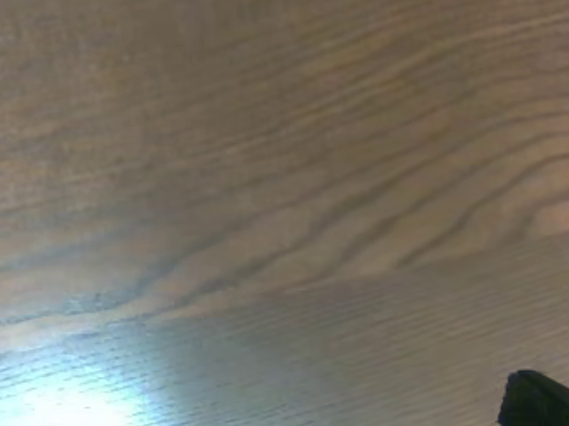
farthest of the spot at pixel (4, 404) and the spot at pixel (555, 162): the spot at pixel (555, 162)
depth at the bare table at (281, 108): 31.0 centimeters
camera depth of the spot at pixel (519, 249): 34.4 centimeters
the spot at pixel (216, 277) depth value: 31.2 centimeters
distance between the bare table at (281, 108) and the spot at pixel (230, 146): 3.5 centimeters
